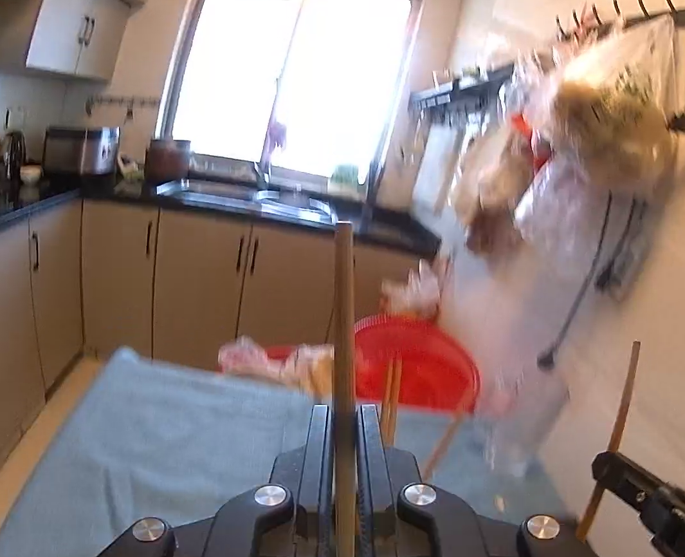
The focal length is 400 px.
Input: Taking the point at (679, 259) as the closer one, how much farther is the point at (63, 413)?
[1] 2.4 ft
[2] 4.1 ft
Output: [1] 2.4 ft
Input: Taking the point at (92, 20) as the closer one, how much farther is the point at (280, 95)?
[1] 1.0 ft
[2] 2.0 ft
Output: [2] 2.0 ft
Input: Taking the point at (11, 234) as the closer one, how much farther is the point at (77, 235)?
[1] 0.2 ft
[2] 1.4 ft
[3] 0.7 ft
[4] 0.3 ft
Output: [2] 1.4 ft
Input: Give the depth of the point at (249, 250) relative to the camera.
[1] 4.7 ft
[2] 2.1 ft
[3] 1.0 ft
[4] 0.4 ft
Output: [1] 4.7 ft
